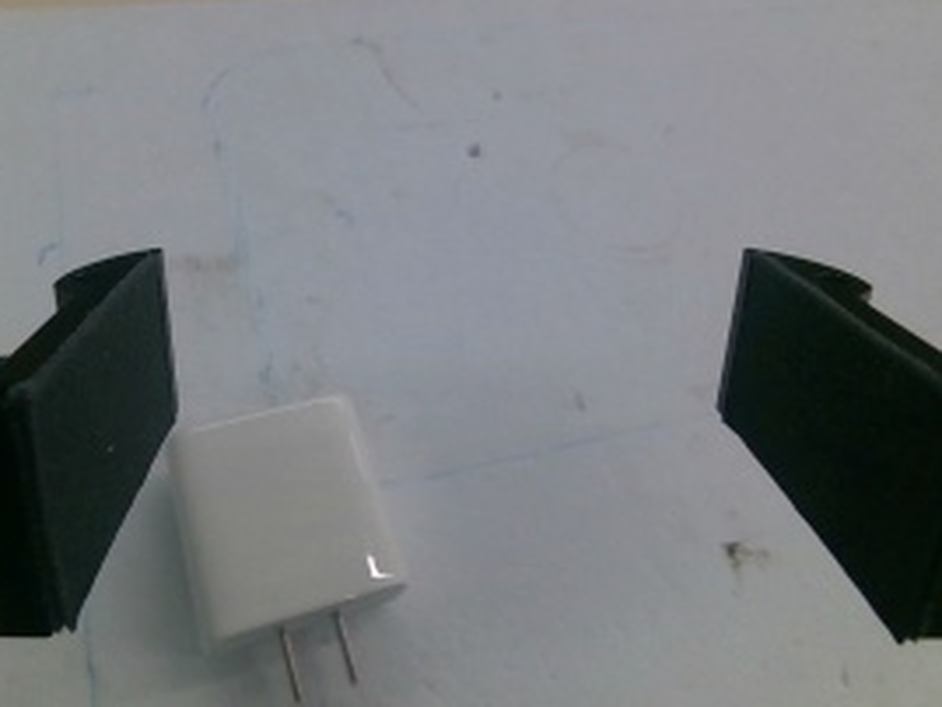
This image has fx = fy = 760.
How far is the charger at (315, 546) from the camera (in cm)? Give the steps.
True size ≈ 4.4 cm
Edges: (191, 573), (386, 532)
Apparent size = √((386 - 191)² + (573 - 532)²) = 199 px
Depth = focal length · true size / apparent size = 760 · 4.4 / 199 = 16.8 cm
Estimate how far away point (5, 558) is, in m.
0.07
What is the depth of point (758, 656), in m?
0.20
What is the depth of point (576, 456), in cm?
22.1
